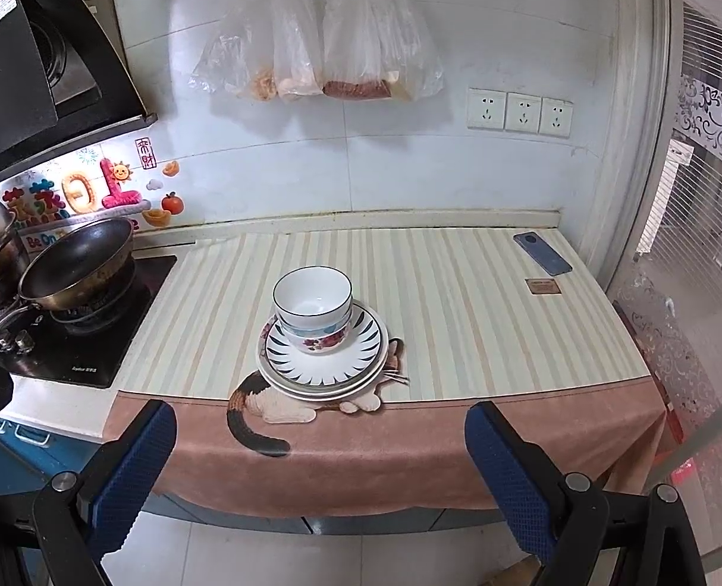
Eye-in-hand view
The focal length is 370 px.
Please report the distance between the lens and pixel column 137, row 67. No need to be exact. About 58 cm.
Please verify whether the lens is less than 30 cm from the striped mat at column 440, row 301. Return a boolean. False
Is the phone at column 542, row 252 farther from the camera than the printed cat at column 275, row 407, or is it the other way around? The phone.
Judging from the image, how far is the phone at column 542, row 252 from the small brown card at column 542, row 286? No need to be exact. About 13 cm.
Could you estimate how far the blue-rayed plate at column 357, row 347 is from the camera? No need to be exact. About 57 cm.
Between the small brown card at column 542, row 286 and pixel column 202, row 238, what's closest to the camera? The small brown card at column 542, row 286.
